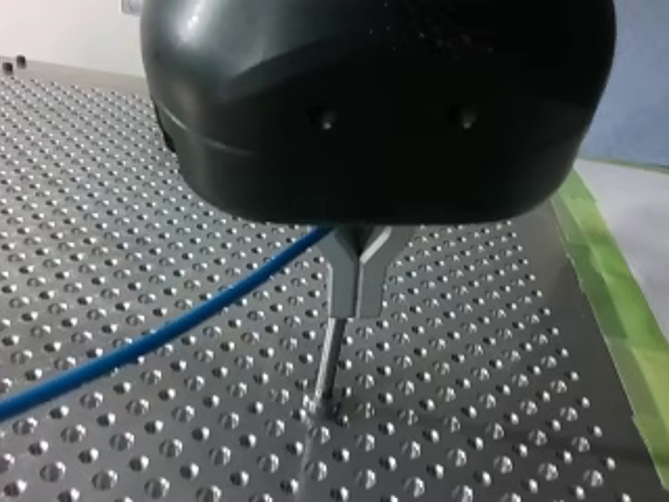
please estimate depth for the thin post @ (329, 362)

0.28 m

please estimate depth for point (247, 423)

0.27 m

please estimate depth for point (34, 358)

0.29 m

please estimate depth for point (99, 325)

0.32 m

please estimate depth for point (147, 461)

0.25 m

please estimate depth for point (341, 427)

0.28 m

